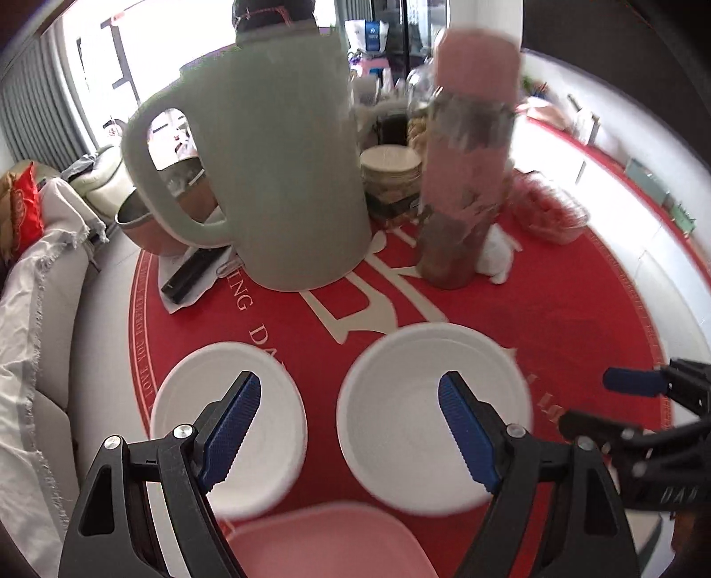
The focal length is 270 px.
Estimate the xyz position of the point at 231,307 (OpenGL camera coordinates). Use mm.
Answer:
(-123, -3, -269)

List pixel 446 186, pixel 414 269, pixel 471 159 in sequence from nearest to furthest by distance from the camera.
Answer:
pixel 471 159, pixel 446 186, pixel 414 269

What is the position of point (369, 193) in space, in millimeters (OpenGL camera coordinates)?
(23, 121, -283)

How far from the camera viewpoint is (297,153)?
0.610ft

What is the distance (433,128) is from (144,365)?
349 millimetres

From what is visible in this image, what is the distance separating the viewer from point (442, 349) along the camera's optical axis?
0.189 m

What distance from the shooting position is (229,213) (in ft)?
0.703

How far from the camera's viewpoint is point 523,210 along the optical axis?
11.05 inches

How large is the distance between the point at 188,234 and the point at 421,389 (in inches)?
9.17

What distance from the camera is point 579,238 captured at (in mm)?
293

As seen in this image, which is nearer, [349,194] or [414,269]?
[349,194]

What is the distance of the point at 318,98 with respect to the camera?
0.159 metres

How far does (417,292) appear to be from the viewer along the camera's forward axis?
26.0 centimetres

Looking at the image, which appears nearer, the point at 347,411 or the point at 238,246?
the point at 347,411

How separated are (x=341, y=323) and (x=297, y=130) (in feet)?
0.552

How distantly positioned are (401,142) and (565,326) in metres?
0.338

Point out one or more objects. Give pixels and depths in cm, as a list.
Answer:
- red worktop [577,320]: 22.2 cm
- larger white bowl [433,418]: 18.8 cm
- green kettle [276,177]: 19.4 cm
- small white bowl [273,437]: 17.5 cm

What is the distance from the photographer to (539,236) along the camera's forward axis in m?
0.287
